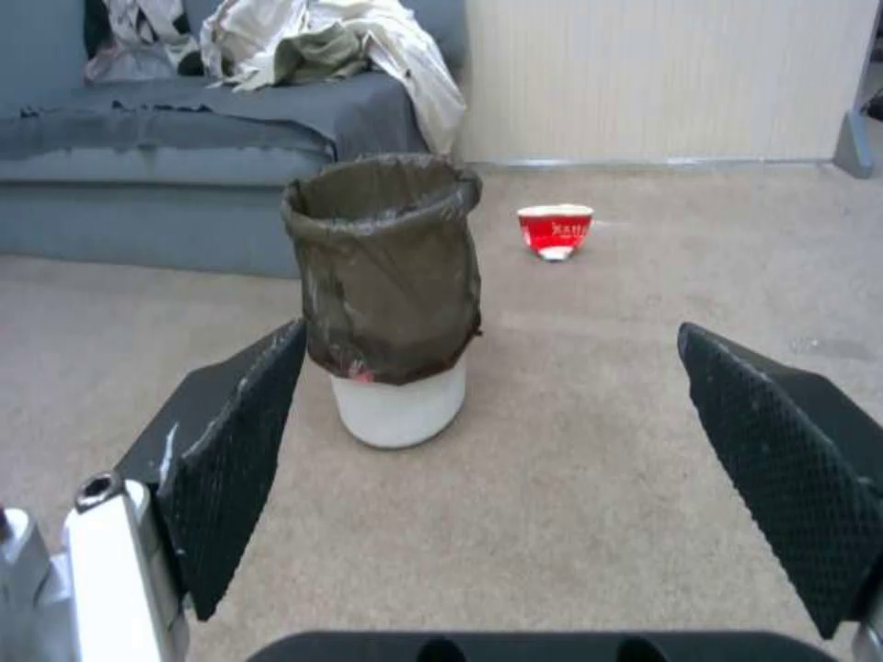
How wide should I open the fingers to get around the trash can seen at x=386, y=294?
Approx. 0.223 m
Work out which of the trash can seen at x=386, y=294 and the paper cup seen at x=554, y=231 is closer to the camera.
The trash can
